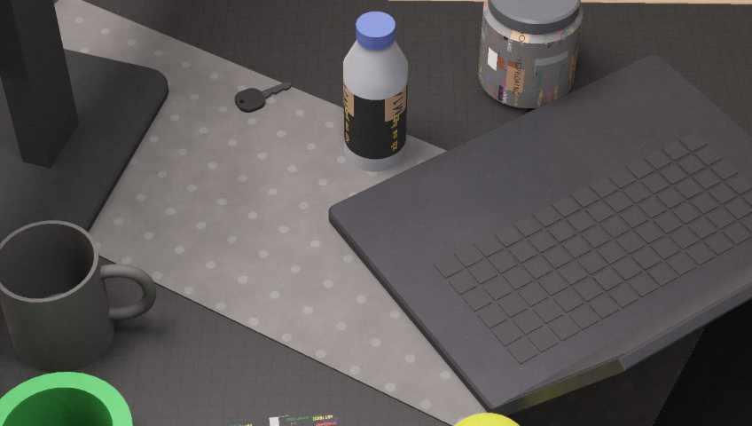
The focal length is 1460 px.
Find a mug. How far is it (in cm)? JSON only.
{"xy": [72, 314], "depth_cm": 102.4}
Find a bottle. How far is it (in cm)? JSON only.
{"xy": [375, 96], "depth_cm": 113.4}
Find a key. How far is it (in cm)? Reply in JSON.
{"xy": [257, 97], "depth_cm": 125.1}
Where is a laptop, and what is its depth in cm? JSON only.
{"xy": [567, 236], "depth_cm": 113.5}
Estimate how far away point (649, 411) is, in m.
1.043
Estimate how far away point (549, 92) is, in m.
1.234
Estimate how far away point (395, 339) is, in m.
1.085
